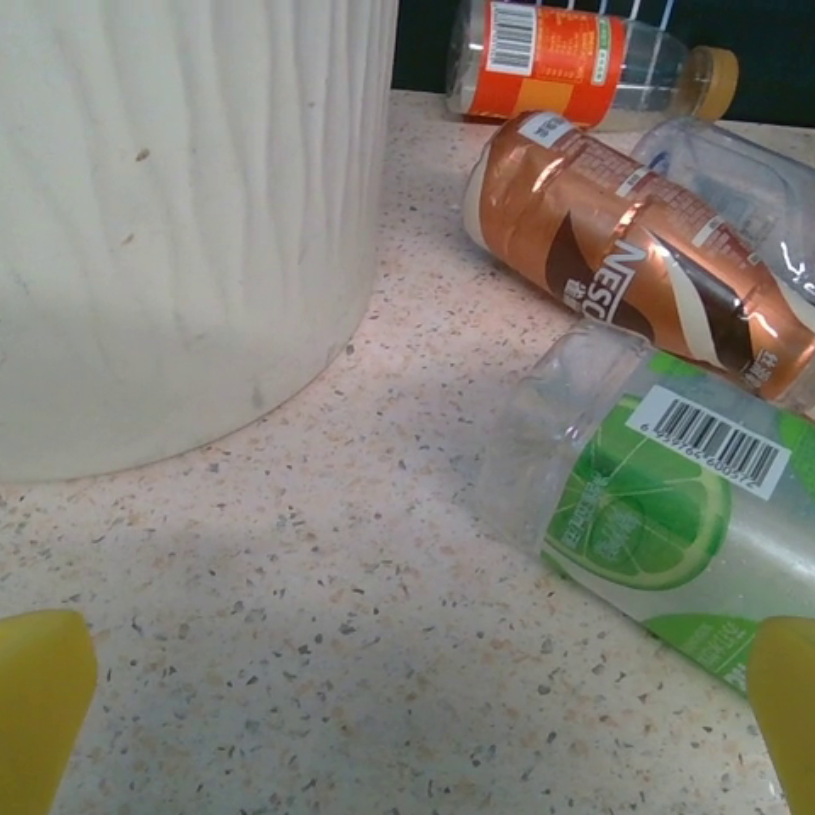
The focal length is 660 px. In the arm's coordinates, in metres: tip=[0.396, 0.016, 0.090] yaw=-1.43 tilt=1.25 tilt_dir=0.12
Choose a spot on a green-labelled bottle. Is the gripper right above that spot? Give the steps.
Green-labelled bottle: at (666, 511)
Going straight down, the gripper lands at: (396, 800)
Error right in the picture ~ 0.057 m
Error up in the picture ~ 0.046 m
Picture right, in the arm's axes = (cos(yaw), sin(yaw)) = (cos(-1.43), sin(-1.43)) = (0.140, -0.990)
Picture up, in the arm's axes = (-sin(yaw), cos(yaw)) = (0.990, 0.140)
Move = error right * picture right + error up * picture up = 0.057 * (0.140, -0.990) + 0.046 * (0.990, 0.140) = (0.054, -0.050) m
New position = tip + move = (0.396, 0.016) + (0.054, -0.050) = (0.450, -0.034) m
Distance to move = sqrt(0.054**2 + (-0.050)**2) = 0.074 m
Lined up (within 0.02 m)? 0.074 >= 0.02, so no
